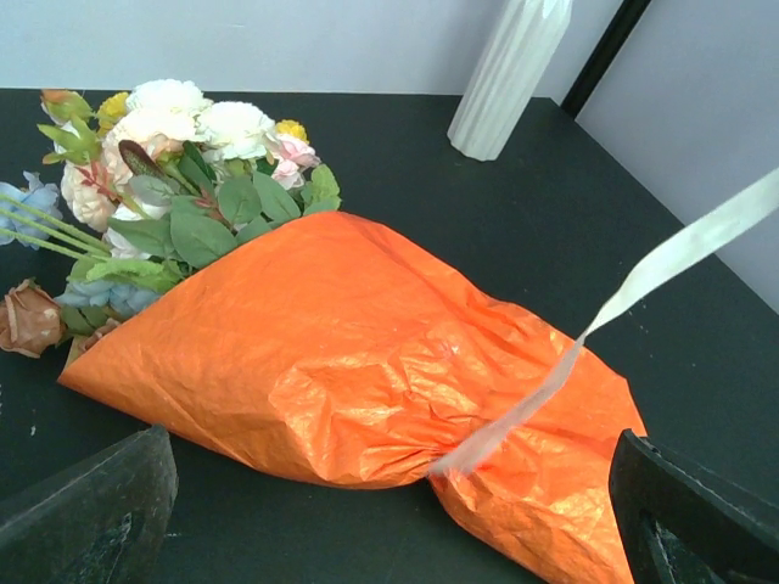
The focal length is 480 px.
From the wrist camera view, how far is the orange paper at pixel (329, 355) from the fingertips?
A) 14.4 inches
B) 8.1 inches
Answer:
B
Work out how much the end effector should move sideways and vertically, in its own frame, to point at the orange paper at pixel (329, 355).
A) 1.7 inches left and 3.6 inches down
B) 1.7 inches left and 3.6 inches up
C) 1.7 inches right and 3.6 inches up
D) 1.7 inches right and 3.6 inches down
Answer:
A
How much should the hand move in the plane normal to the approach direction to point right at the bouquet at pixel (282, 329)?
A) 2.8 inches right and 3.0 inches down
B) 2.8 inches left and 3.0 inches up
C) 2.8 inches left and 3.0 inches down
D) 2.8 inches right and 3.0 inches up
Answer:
C
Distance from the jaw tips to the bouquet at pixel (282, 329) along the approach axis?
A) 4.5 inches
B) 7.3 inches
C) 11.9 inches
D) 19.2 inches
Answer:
B
